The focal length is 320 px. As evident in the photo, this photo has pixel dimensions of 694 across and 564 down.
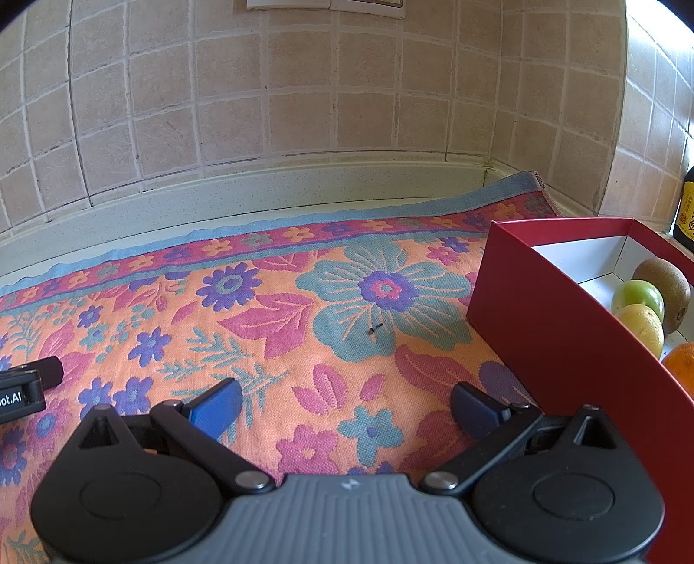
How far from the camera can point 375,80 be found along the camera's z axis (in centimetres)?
29.6

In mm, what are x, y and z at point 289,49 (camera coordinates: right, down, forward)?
(-60, -269, 252)

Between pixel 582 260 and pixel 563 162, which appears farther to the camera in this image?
pixel 563 162

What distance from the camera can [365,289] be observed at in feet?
0.744

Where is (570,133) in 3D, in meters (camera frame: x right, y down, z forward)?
(0.238, -0.188, 0.247)

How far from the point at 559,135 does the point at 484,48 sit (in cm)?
15.4

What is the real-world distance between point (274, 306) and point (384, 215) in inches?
6.94

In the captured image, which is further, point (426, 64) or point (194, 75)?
point (426, 64)

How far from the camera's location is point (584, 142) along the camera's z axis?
23.4cm

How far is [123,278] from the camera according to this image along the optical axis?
0.232m

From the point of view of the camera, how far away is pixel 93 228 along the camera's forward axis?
286 mm

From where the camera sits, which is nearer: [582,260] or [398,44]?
[582,260]

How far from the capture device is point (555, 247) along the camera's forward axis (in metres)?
0.193

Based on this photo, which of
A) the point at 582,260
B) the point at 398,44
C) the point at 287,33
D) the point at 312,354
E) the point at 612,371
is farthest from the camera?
the point at 398,44

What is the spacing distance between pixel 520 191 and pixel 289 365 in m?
0.287

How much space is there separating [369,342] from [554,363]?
10.3 cm

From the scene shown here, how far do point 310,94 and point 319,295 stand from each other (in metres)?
0.233

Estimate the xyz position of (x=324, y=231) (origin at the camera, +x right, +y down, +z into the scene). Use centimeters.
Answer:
(-2.2, -7.4, 29.9)

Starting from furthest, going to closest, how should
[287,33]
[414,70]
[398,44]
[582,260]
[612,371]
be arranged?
[414,70] > [398,44] > [287,33] > [582,260] > [612,371]

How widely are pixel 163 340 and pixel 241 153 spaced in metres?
0.231

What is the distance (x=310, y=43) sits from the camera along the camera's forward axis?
0.830 ft

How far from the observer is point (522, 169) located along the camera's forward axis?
0.338 metres

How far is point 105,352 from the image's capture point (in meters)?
0.169
